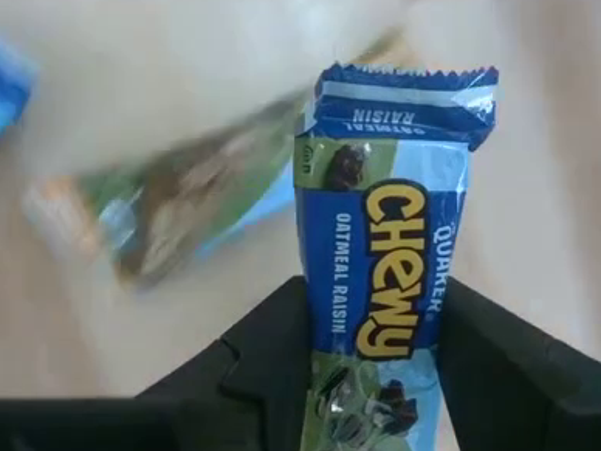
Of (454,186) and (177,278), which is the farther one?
(177,278)

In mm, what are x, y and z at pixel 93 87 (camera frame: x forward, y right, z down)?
(151, -62, -41)

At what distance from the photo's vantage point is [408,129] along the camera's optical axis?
0.08 metres

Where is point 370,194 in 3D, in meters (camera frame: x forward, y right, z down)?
(0.078, 0.011, -0.005)

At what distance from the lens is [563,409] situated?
5.5cm

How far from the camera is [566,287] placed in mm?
206

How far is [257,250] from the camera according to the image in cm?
17.0

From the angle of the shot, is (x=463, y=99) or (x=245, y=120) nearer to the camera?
(x=463, y=99)

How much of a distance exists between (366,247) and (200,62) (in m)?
0.10

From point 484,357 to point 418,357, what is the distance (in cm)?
1.7

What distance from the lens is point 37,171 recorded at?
5.92 inches

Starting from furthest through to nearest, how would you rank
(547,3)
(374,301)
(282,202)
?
(547,3)
(282,202)
(374,301)

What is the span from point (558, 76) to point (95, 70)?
16.9cm

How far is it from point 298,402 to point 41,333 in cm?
10.6

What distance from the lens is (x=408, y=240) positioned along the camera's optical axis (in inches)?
3.16

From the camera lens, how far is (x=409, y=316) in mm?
86

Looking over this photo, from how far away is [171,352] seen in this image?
16.7cm

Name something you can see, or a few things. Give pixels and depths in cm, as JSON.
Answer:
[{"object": "blue bar", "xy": [380, 239], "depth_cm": 8.0}]
